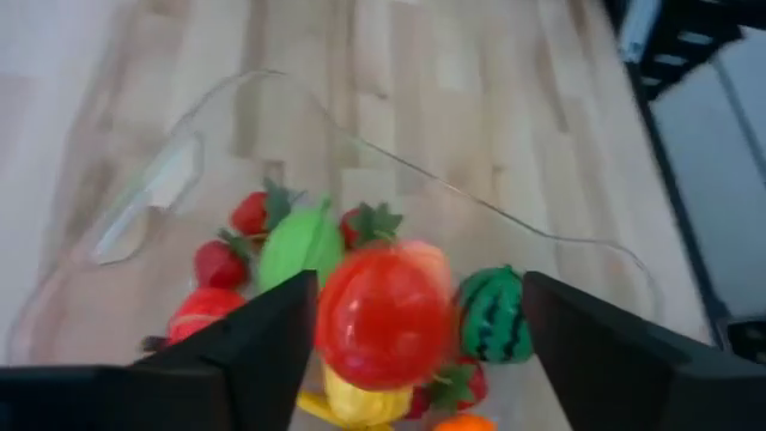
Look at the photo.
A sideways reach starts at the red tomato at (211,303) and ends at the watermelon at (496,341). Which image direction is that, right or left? right
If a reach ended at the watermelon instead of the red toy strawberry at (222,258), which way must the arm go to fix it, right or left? left
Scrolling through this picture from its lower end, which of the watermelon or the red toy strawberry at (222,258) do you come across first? the watermelon
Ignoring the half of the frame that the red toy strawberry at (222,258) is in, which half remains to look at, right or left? right
